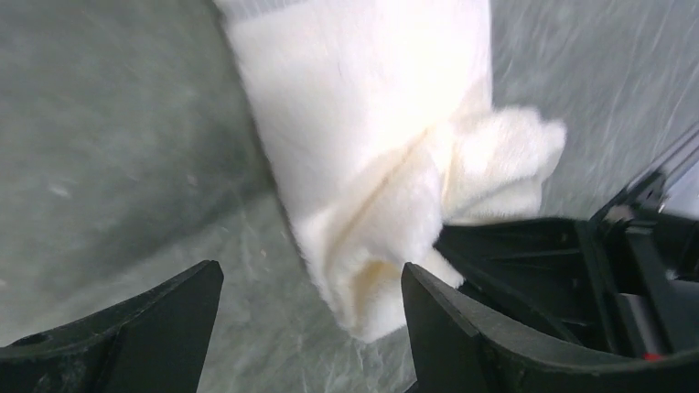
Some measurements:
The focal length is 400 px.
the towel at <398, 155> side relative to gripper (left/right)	right
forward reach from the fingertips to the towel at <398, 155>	0.077 m
